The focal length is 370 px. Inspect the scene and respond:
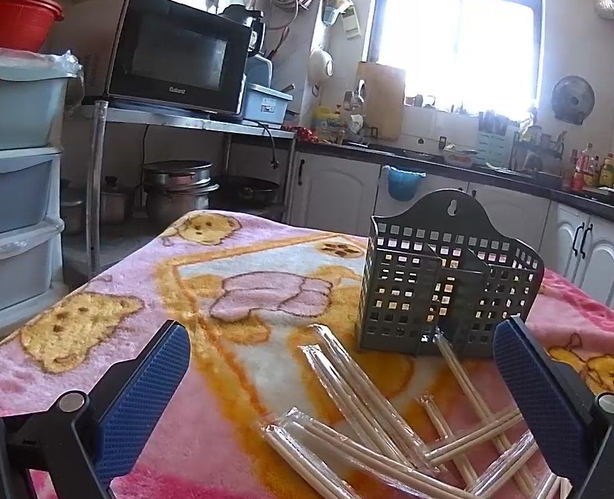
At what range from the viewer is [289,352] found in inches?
13.42

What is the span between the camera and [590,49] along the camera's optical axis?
5.186 ft

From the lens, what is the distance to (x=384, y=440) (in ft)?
0.770

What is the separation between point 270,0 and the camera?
1745 mm

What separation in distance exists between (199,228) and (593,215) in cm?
123.4

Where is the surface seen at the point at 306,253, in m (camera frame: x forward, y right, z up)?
(0.639, -0.001, -0.007)

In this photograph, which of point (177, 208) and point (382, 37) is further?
point (382, 37)

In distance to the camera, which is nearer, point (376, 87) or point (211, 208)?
point (211, 208)

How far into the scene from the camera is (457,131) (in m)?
2.020

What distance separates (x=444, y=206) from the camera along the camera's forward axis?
38.1 cm

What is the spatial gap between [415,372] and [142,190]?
3.477 feet

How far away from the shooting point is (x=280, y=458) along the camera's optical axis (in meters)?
0.214

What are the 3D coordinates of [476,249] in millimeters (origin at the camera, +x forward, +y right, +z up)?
(387, 189, -1)

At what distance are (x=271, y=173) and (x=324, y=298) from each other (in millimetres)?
1461

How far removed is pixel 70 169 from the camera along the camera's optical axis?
98.5 cm

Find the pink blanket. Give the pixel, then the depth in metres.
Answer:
[53, 384], 0.227 metres

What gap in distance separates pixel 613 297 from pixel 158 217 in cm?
138.2

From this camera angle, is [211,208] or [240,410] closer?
[240,410]
